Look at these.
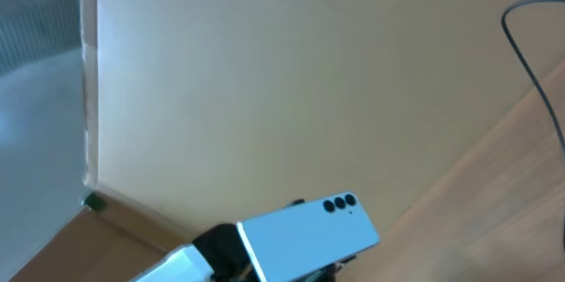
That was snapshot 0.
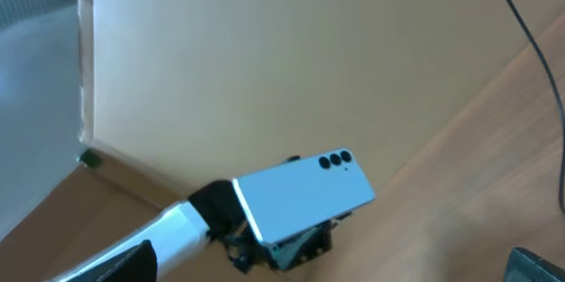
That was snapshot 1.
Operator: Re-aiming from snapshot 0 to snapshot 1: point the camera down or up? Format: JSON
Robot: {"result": "down"}
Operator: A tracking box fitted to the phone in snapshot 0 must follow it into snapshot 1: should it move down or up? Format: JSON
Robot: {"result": "up"}
